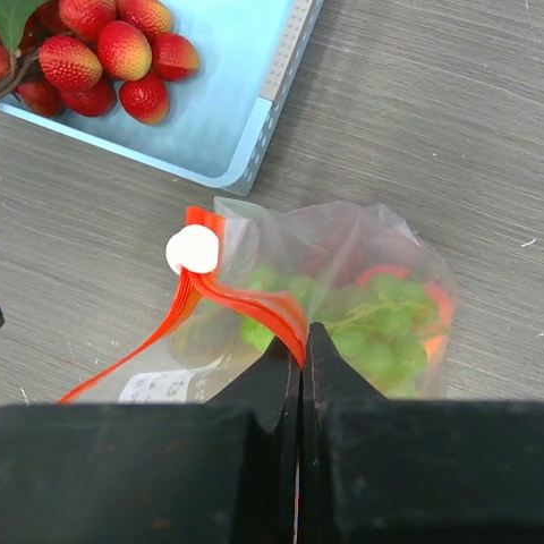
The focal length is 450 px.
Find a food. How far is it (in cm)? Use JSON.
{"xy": [145, 96], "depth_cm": 34.0}
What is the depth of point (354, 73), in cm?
36.2
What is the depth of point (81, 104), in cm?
34.6
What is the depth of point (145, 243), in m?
0.377
